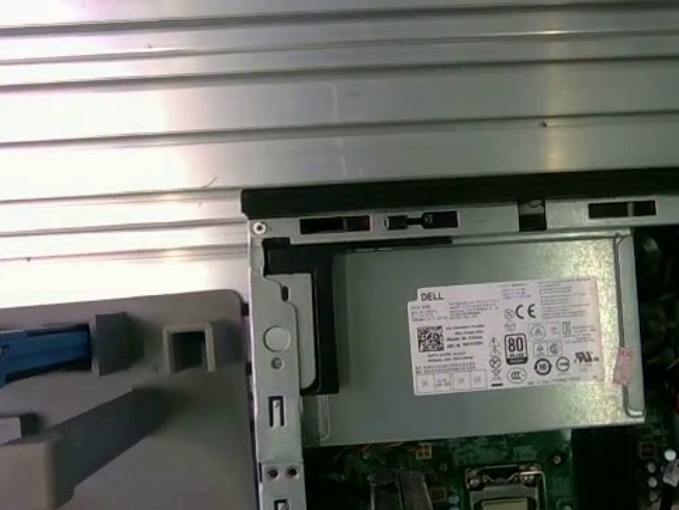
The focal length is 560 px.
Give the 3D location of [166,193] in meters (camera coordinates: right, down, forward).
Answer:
(-0.118, -0.042, 0.387)

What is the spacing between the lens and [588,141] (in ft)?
1.257

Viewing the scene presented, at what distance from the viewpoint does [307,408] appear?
21.6 centimetres

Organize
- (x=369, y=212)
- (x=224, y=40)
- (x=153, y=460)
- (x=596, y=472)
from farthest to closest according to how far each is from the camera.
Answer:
(x=224, y=40), (x=153, y=460), (x=596, y=472), (x=369, y=212)

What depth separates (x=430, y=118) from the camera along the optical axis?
1.268ft

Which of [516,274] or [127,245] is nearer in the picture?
[516,274]

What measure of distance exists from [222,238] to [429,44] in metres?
0.197

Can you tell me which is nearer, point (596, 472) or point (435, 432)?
point (435, 432)

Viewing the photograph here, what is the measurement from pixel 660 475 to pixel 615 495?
0.031 meters

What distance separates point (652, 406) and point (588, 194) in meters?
0.217

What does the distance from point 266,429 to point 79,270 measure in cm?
24.2

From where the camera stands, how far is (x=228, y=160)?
1.272 feet

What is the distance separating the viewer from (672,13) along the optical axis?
1.272 ft

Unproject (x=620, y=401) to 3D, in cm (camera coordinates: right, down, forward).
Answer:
(11.3, 5.9, 21.4)

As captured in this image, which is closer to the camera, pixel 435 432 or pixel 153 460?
pixel 435 432

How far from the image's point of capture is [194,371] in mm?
373

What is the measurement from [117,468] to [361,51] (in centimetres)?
32.8

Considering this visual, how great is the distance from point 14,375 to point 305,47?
271 millimetres

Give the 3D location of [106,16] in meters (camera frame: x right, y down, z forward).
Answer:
(-0.162, -0.166, 0.398)

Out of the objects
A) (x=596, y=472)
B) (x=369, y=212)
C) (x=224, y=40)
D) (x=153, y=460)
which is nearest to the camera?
(x=369, y=212)

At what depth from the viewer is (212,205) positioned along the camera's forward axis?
0.386 m

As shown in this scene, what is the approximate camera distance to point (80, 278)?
1.262 ft

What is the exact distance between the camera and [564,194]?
210mm
